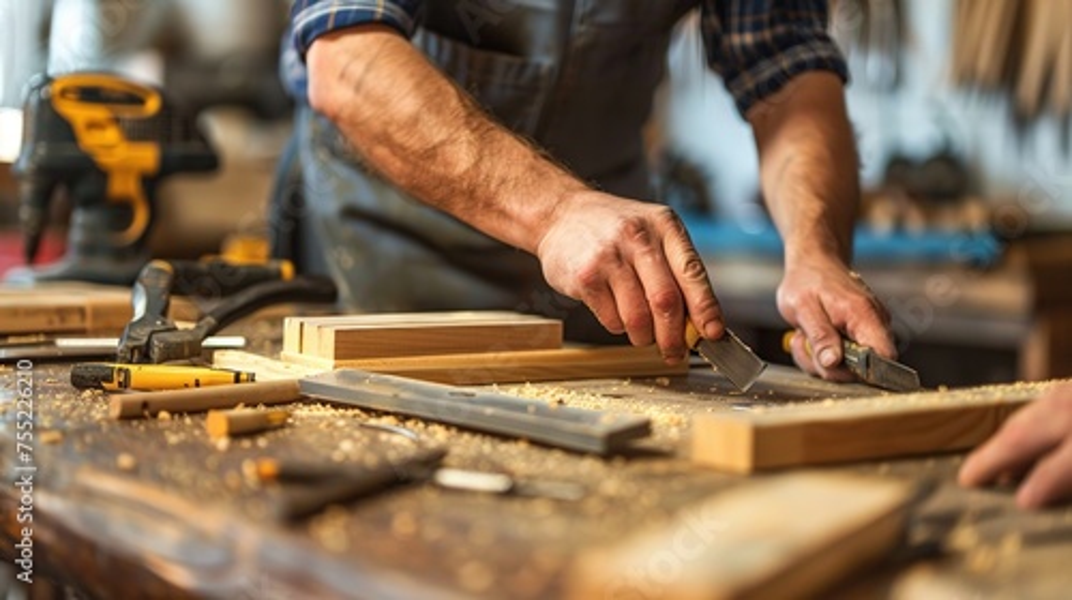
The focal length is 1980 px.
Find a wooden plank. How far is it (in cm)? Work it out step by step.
Pixel: (509, 367)
Edge pixels: (286, 358), (685, 367)
Apparent span = sqrt((685 - 286)**2 + (367 - 358)**2) = 399 px
Real span ~ 30.0 cm
Distance = focal length * real span / apparent span = 1980 * 30.0 / 399 = 148.9 cm
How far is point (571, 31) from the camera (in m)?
1.795
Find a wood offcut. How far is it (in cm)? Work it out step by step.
Pixel: (856, 427)
Edge pixels: (693, 448), (1045, 384)
Apparent span = sqrt((1045 - 693)**2 + (448 - 384)**2) = 358 px
Real span ~ 20.8 cm
Distance = focal length * real span / apparent span = 1980 * 20.8 / 358 = 115.0 cm
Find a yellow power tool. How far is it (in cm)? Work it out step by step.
Pixel: (99, 170)
Edge pixels: (69, 277), (125, 78)
Apparent span = sqrt((125 - 69)**2 + (277 - 78)**2) = 207 px
Real span ~ 21.2 cm
Distance = focal length * real span / apparent span = 1980 * 21.2 / 207 = 202.8 cm
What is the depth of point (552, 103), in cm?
183.1
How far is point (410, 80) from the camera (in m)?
1.566
